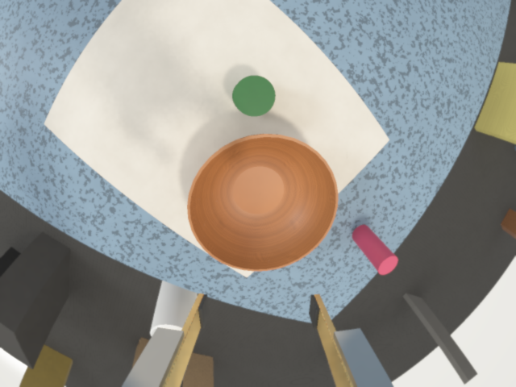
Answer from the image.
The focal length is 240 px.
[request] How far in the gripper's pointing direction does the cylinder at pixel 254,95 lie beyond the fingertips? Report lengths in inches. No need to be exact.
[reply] 4in ahead.
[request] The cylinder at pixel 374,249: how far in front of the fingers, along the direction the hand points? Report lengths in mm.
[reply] 160mm in the pointing direction.
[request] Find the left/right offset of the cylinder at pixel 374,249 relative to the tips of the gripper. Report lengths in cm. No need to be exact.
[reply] From here, 16cm right.
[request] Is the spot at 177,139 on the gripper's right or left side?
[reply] Going by the photo, left.
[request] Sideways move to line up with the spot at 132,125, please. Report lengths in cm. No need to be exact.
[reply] Estimate: 15cm left.
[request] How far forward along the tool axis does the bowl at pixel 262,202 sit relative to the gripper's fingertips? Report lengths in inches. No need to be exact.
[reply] Roughly 7in.
